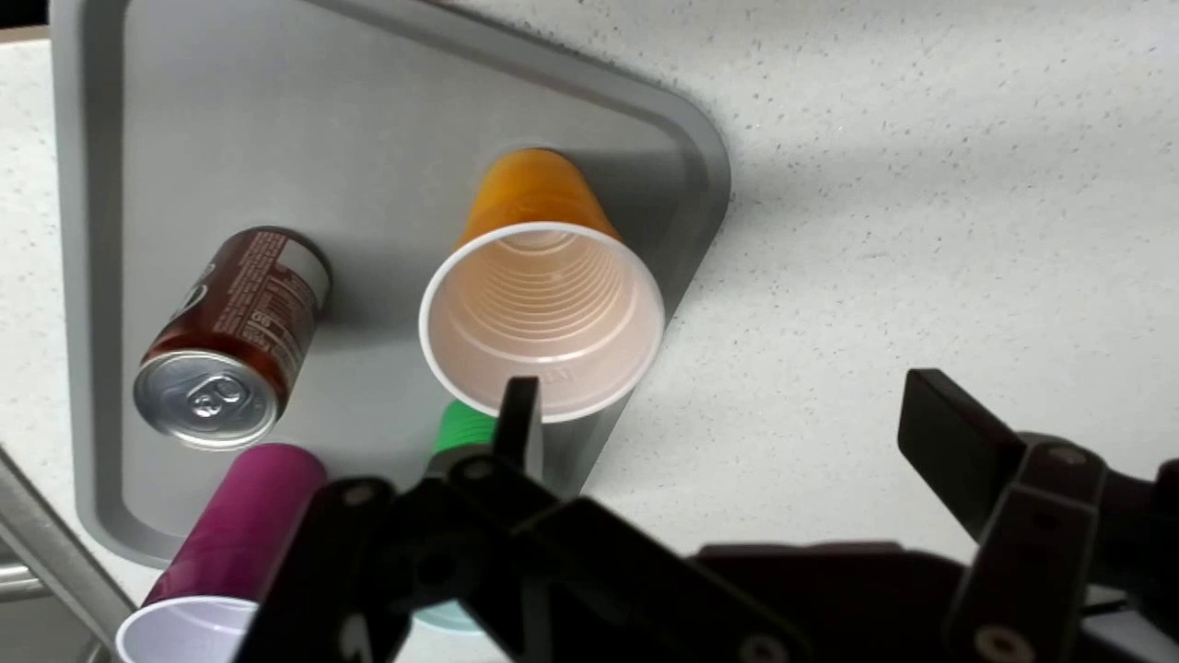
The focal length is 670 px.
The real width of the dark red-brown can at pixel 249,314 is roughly 54 millimeters.
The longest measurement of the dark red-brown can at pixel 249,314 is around 112 millimeters.
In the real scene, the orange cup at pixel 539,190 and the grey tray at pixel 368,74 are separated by 106 millimeters, point to point.
